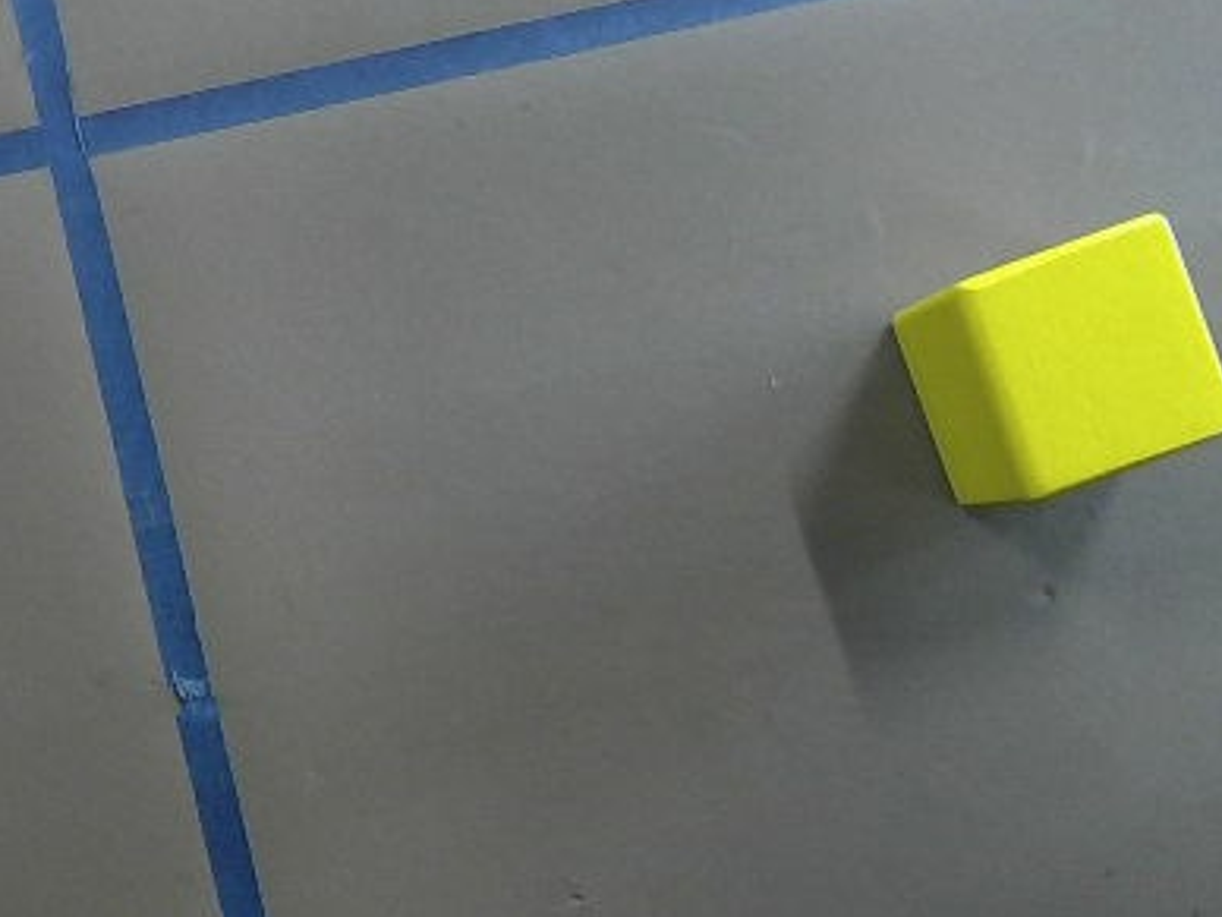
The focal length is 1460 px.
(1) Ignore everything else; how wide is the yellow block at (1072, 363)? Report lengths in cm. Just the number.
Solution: 6.3
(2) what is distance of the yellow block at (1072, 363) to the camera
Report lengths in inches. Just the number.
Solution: 12.1
